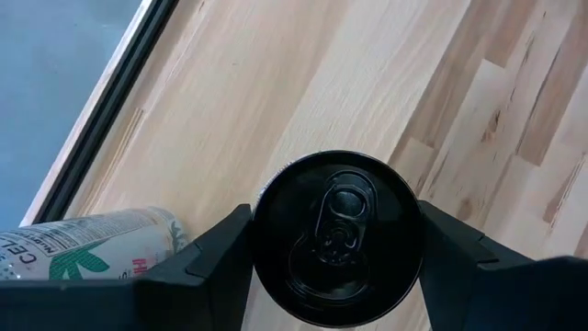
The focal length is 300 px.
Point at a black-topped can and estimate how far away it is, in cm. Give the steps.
Pixel: (337, 230)
Opposite edges: (250, 239), (423, 239)
Size in pixels = 423 - 250 = 173 px
Actual size ~ 5.3 cm
Distance from the camera = focal length * actual size / size in pixels = 300 * 5.3 / 173 = 9.2 cm
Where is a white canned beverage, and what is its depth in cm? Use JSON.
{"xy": [105, 246], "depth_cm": 14.0}
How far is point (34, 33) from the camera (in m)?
1.220
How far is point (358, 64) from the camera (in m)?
0.253
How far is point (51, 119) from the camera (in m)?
1.208
